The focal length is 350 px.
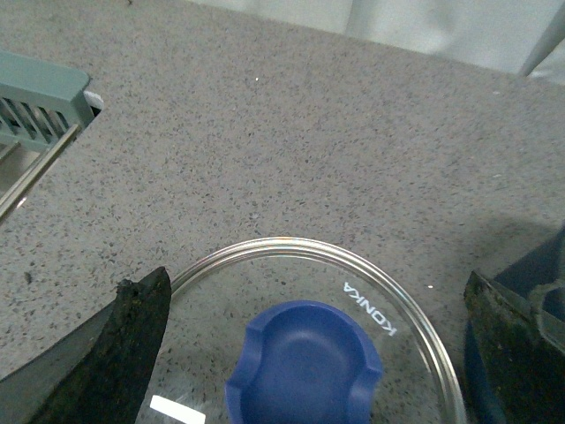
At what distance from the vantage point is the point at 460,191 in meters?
0.260

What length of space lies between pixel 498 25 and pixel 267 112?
24.0cm

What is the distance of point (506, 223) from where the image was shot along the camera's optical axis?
0.806ft

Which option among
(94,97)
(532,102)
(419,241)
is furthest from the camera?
(532,102)

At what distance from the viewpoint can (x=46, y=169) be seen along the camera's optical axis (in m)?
0.280

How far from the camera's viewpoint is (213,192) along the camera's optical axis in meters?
0.239

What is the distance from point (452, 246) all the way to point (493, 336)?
0.505ft

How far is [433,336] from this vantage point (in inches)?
7.37

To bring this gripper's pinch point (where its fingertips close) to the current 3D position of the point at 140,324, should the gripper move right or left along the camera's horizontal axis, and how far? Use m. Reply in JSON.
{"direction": "left", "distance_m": 0.043}

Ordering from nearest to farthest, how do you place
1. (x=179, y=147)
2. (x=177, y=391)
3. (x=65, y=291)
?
1. (x=177, y=391)
2. (x=65, y=291)
3. (x=179, y=147)

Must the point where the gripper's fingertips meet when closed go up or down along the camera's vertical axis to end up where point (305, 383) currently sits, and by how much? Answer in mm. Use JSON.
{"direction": "down", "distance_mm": 44}

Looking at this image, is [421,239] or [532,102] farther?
[532,102]

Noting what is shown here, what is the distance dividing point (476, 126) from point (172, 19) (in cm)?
31.5

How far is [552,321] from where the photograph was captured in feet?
0.255

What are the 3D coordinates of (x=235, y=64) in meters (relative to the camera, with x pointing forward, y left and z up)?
(0.325, 0.044, 0.142)

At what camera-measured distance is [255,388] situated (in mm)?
127

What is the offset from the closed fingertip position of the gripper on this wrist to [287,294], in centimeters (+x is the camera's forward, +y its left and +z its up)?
(9.8, 0.7, -2.5)

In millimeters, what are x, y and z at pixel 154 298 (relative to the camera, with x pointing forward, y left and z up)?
(87, 31, -20)

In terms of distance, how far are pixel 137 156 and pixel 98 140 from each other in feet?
0.115

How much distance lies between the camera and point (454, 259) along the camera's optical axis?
0.225 m

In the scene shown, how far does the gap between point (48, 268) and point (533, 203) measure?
32.8 cm

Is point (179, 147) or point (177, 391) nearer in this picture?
point (177, 391)

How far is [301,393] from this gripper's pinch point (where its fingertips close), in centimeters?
5.4

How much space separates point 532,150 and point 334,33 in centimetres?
22.4

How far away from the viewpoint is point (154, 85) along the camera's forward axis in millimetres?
299

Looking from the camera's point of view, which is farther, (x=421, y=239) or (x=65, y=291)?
(x=421, y=239)

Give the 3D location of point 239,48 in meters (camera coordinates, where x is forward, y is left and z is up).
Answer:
(0.342, 0.042, 0.165)
